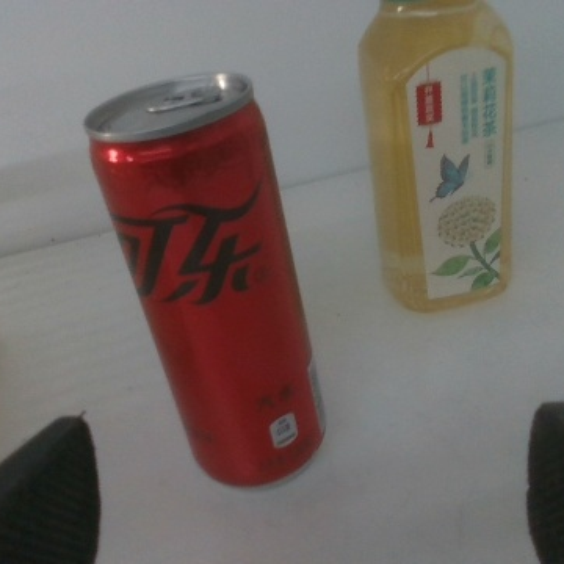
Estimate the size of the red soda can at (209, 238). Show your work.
Physical size ~ 15.2 cm
Edges: (158, 84), (288, 475)
Size in the image = sqrt((288 - 158)**2 + (475 - 84)**2) = 412 px
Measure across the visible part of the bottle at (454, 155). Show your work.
Physical size ~ 6.2 cm
Edges: (370, 155), (509, 155)
Size in the image = 509 - 370 = 139 px
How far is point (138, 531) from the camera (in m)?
0.27
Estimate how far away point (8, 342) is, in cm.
40.0
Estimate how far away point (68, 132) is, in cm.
46.2
